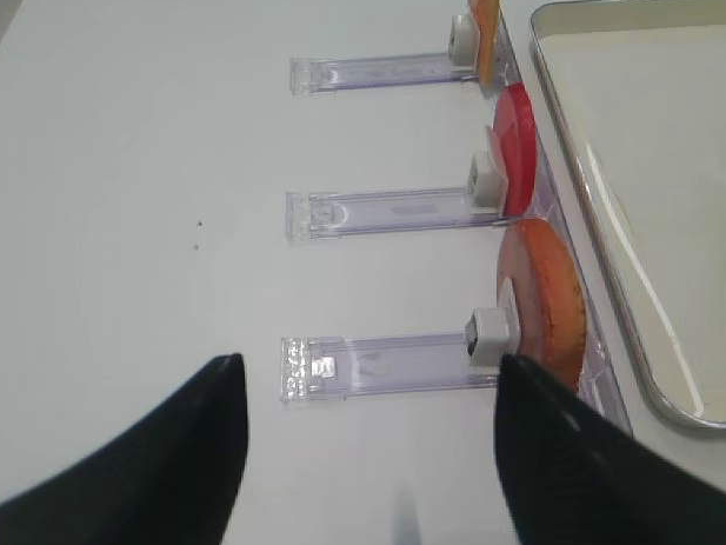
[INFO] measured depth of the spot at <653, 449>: 0.310 metres
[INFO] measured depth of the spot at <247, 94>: 0.474 metres
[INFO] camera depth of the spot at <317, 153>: 0.434 metres
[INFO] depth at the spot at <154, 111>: 0.468 metres
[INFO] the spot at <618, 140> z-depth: 0.424 metres
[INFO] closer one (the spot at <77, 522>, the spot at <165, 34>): the spot at <77, 522>
